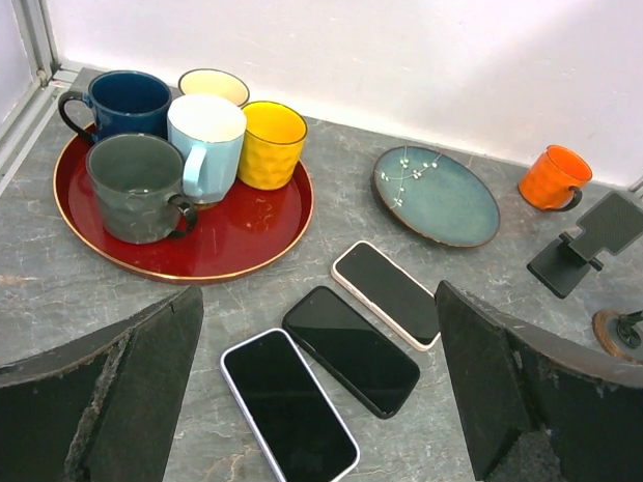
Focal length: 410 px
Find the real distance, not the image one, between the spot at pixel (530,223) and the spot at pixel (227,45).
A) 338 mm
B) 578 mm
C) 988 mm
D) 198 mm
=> B)
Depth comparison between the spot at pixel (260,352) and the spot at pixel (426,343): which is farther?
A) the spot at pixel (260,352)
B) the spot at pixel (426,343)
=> B)
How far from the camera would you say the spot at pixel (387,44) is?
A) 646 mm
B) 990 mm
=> A)
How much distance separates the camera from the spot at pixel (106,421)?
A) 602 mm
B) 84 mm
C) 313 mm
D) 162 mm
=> B)
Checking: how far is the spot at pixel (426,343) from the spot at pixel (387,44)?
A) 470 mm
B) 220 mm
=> A)
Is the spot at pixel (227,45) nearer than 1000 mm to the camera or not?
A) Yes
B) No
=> A)
